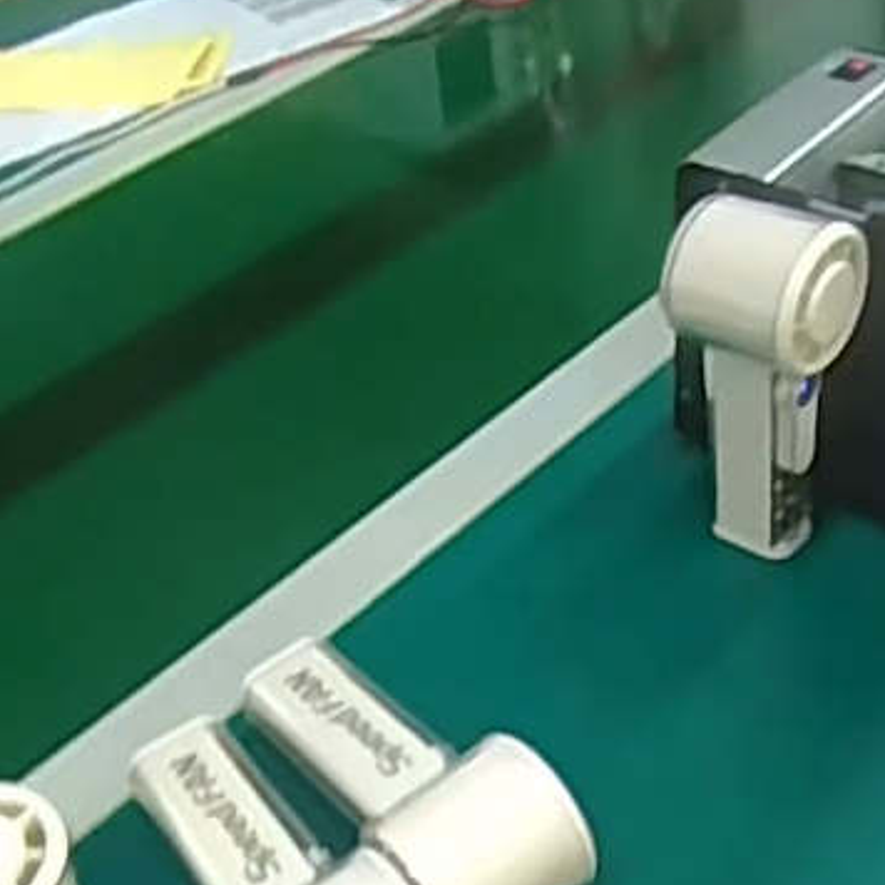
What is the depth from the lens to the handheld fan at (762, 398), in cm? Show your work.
Opposite edges: (793, 207), (717, 537)
Physical size across the view ≈ 13.4 cm
Size in the image = √((793 − 717)² + (537 − 207)²) = 339 px
Focal length ≈ 1450 px
Depth = focal length × physical size ÷ size in the image = 1450 × 13.4 ÷ 339 = 57.3 cm
